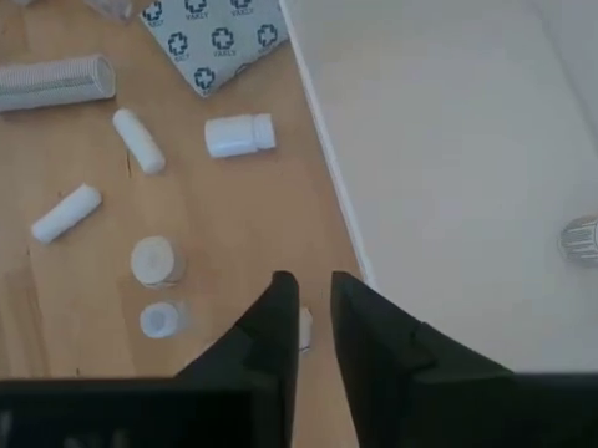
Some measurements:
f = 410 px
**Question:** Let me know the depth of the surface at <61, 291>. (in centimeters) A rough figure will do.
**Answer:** 44 centimeters.

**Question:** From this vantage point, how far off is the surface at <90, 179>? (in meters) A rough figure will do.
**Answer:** 0.46 meters.

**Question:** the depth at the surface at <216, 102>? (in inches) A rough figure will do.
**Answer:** 18 inches.

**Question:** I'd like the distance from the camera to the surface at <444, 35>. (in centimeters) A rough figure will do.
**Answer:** 44 centimeters.

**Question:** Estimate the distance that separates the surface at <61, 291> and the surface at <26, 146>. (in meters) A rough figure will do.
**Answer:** 0.18 meters.

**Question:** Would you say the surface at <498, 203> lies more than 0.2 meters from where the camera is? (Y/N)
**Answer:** Y.

